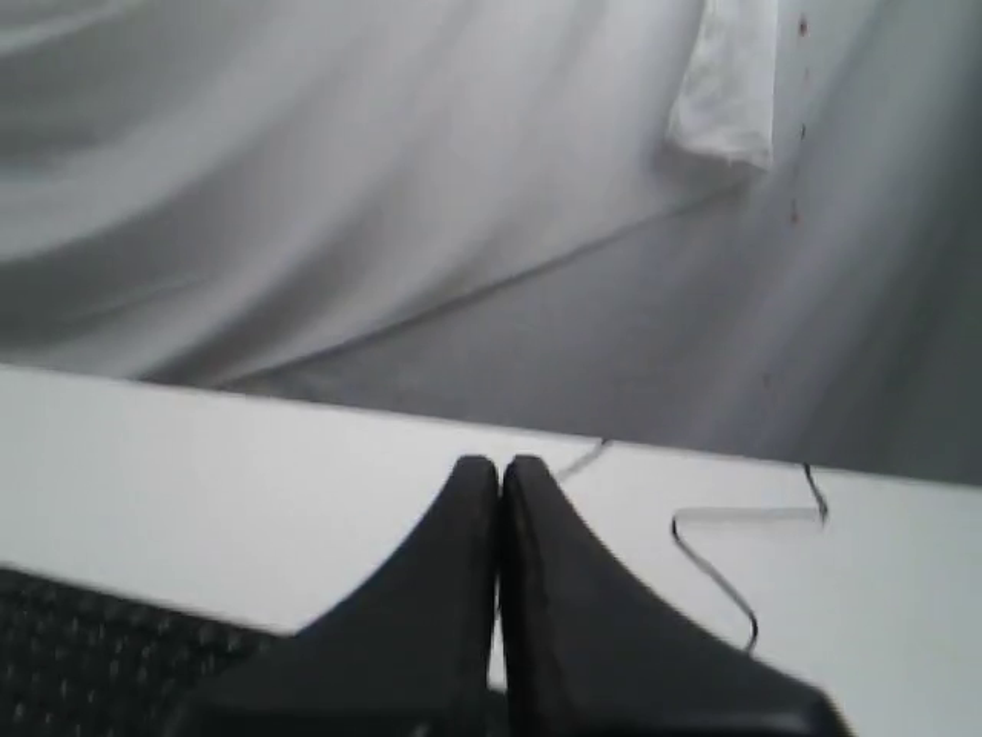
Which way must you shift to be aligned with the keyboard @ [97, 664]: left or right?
Left
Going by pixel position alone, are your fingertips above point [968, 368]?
No
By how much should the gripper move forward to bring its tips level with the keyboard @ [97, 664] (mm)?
Roughly 223 mm
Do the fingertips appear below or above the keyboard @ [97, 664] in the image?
Above
